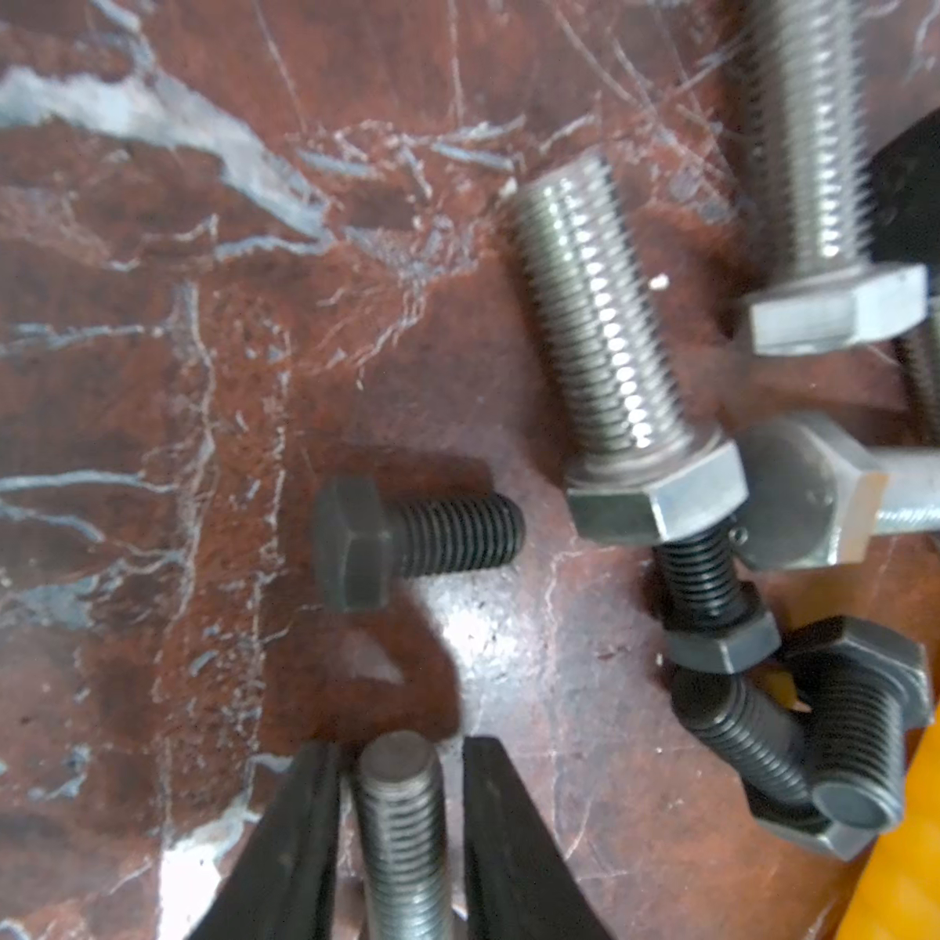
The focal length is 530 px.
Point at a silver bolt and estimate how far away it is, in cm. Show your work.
Location: (399, 829)
Opposite edges: (360, 840), (446, 833)
Span in pixels = √((446 - 360)² + (840 - 833)²) = 86 px
Real span ≈ 1.5 cm
Depth = focal length · real span / span in pixels = 530 · 1.5 / 86 = 9.2 cm
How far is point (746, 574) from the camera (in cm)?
11.0
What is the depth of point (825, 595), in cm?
11.7
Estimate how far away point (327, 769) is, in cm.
8.6
